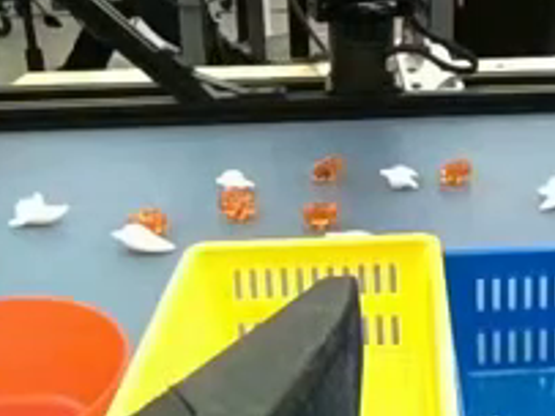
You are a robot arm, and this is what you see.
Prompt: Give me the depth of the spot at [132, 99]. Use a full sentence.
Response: From the lens, the spot at [132, 99] is about 80.9 cm away.

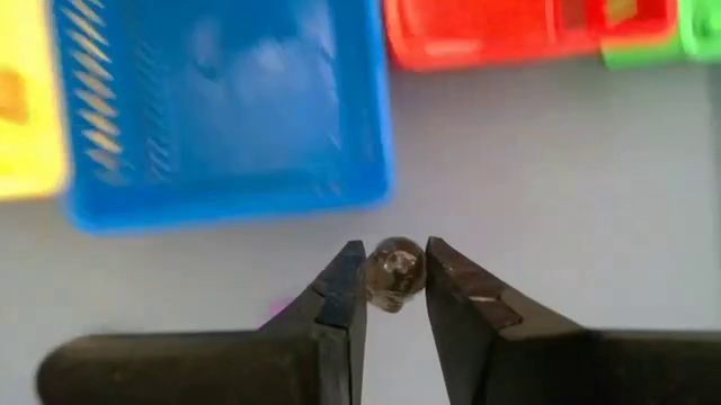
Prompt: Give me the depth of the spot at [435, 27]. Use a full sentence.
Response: From the lens, the spot at [435, 27] is about 18.7 cm away.

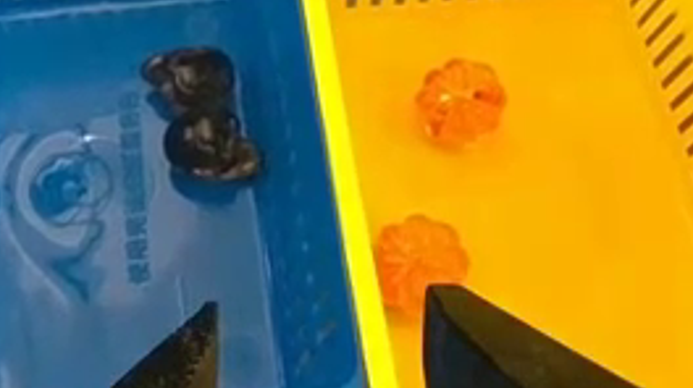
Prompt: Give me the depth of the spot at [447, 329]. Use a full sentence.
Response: From the lens, the spot at [447, 329] is about 9.5 cm away.

